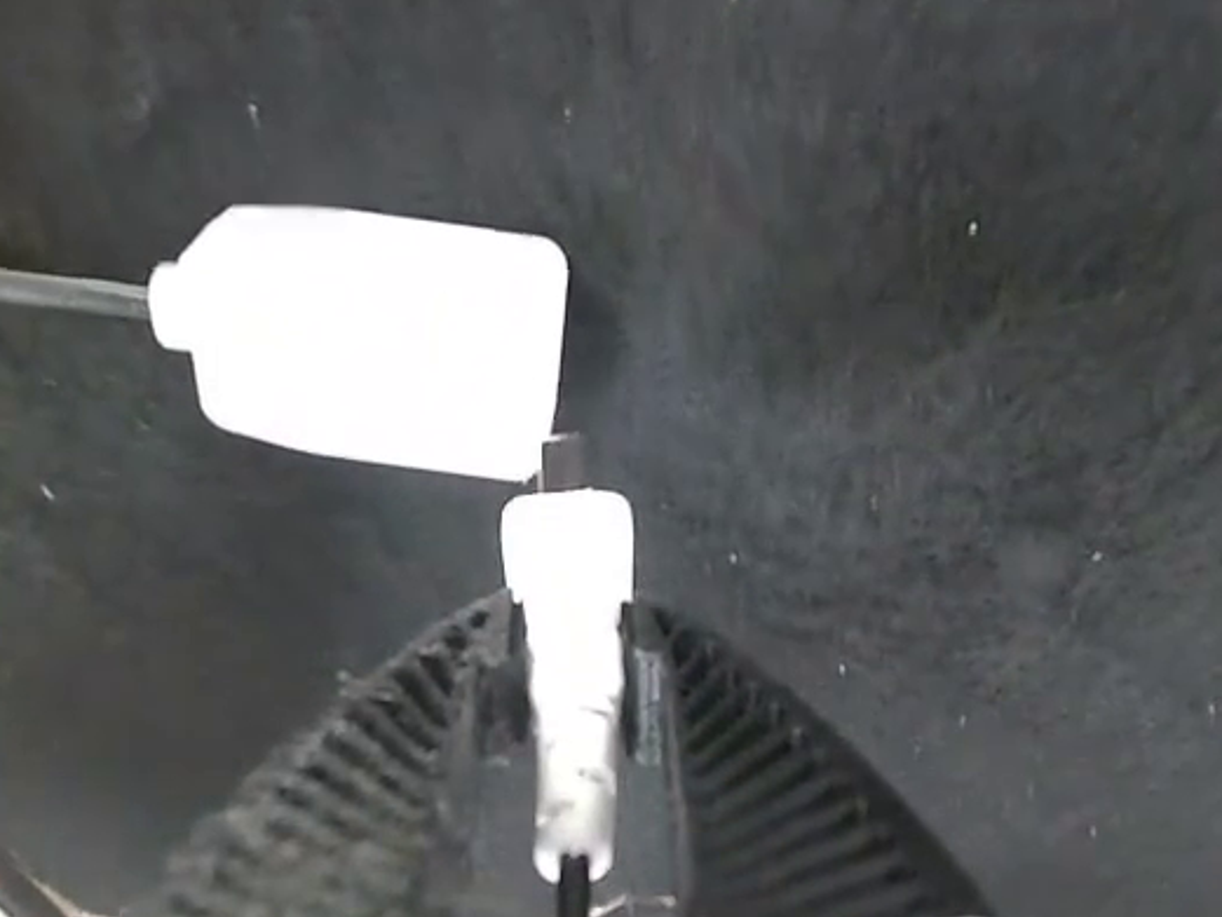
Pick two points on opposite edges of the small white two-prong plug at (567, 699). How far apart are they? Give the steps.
Real span ≈ 4.1 cm
Opposite edges: (567, 493), (567, 852)
Span in the image = 852 - 493 = 359 px
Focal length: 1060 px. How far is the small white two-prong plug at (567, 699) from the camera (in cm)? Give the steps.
Depth = focal length × real span / span in the image = 1060 × 4.1 / 359 = 12.1 cm
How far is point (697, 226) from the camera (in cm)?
14.8
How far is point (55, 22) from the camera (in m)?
0.135
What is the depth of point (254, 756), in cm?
21.7
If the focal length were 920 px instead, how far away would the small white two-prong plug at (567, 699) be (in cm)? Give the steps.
Depth = focal length × real span / span in the image = 920 × 4.1 / 359 = 10.5 cm
